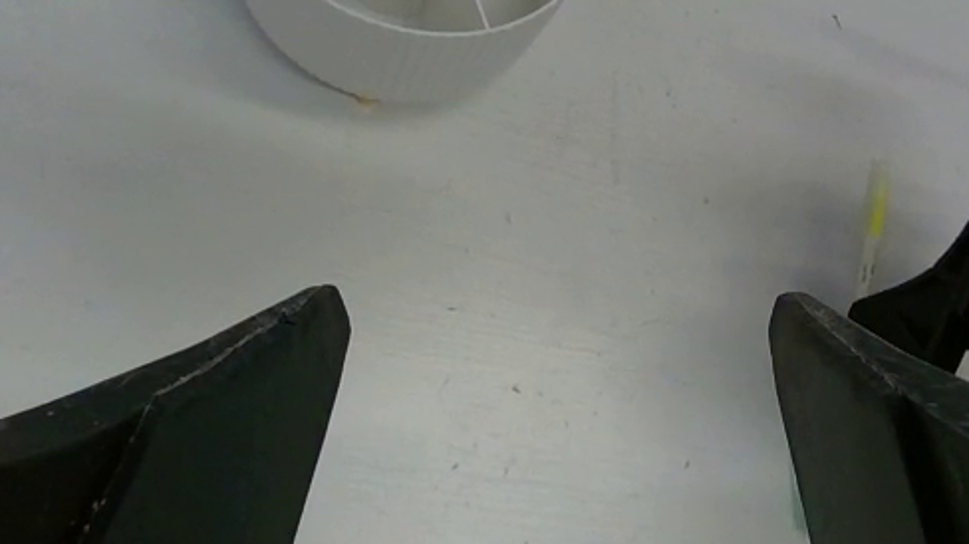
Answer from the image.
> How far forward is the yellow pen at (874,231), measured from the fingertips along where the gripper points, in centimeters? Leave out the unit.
20.7
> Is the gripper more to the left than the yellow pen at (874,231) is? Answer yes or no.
yes
